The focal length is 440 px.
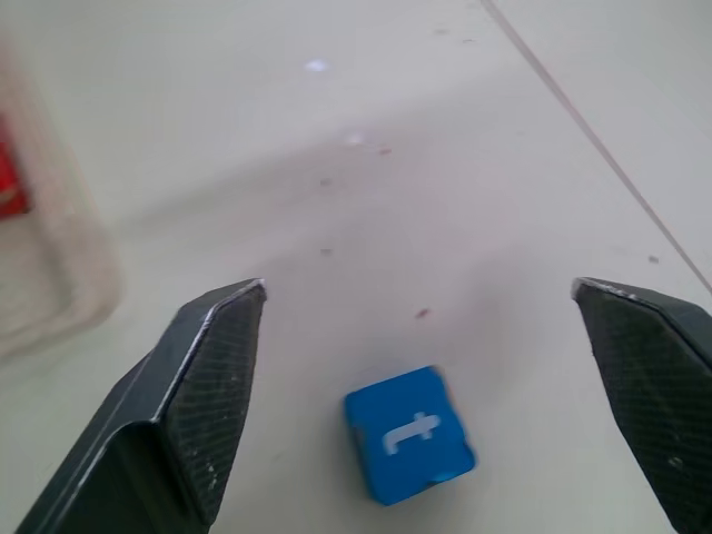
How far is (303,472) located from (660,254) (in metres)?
0.157

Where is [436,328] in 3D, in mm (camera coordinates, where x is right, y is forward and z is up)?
(26, 132, -18)

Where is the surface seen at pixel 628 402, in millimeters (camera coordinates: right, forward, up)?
(51, 79, -25)

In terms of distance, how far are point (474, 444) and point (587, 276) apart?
0.077 m

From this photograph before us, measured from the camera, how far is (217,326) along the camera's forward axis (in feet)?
0.240

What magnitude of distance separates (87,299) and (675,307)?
0.132 metres

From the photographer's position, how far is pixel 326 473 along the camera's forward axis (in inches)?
4.26

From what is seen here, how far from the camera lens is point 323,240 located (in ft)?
0.453

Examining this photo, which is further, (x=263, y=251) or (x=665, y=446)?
(x=263, y=251)

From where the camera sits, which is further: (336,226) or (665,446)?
(336,226)

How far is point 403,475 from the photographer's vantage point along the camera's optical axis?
0.105 meters

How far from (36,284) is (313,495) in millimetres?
90

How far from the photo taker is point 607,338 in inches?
3.41

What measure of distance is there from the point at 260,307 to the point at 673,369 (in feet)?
0.252

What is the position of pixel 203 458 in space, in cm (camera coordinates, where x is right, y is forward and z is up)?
(-2.2, 6.5, -2.9)

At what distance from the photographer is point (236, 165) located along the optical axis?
0.141m

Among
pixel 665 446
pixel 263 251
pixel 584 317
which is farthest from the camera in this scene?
pixel 263 251

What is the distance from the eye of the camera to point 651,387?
0.239 feet

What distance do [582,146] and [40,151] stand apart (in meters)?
0.196

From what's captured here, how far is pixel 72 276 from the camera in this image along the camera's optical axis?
0.382ft

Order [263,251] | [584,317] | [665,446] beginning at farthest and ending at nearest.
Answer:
[263,251], [584,317], [665,446]

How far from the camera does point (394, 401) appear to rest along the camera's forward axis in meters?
0.113

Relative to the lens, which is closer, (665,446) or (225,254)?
(665,446)
